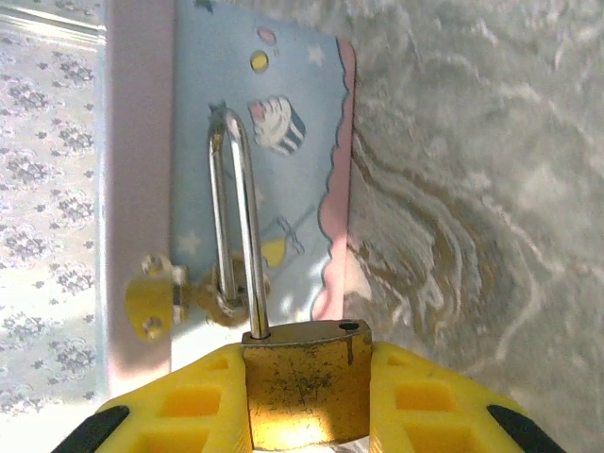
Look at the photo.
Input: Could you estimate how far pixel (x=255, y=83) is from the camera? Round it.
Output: 10 cm
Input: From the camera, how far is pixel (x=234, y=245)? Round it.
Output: 11 cm
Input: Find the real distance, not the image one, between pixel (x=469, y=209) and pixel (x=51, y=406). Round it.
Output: 66 cm
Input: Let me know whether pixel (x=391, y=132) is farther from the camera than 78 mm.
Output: yes
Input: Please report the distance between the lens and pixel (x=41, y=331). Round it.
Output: 54 cm
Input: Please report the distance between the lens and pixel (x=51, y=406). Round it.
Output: 54 cm
